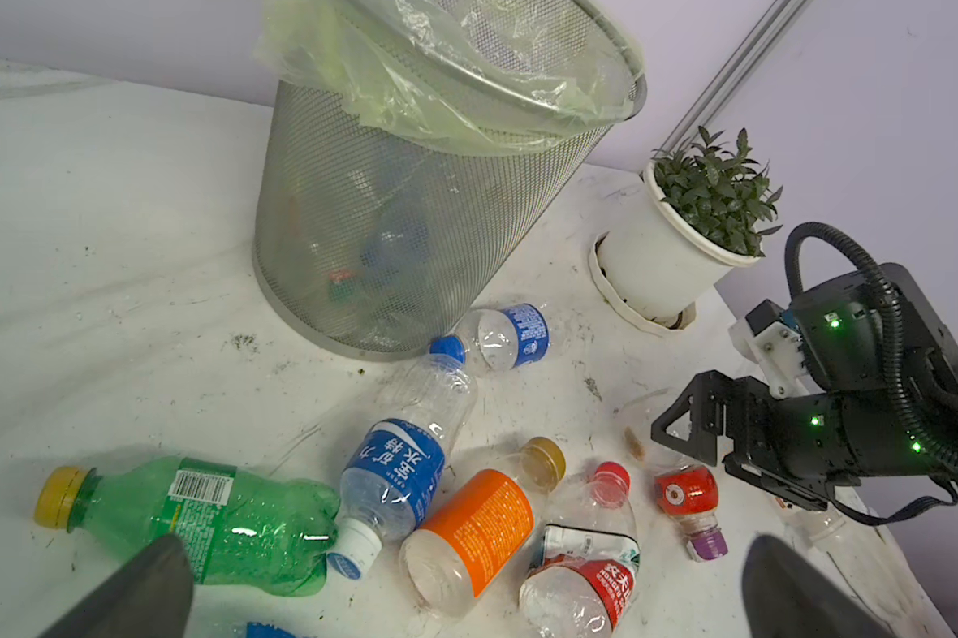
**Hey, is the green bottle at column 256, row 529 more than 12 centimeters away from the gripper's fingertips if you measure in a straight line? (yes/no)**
Yes.

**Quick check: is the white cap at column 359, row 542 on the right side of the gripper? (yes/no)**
No.

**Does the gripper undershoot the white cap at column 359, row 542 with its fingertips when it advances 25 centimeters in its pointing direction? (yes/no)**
No.

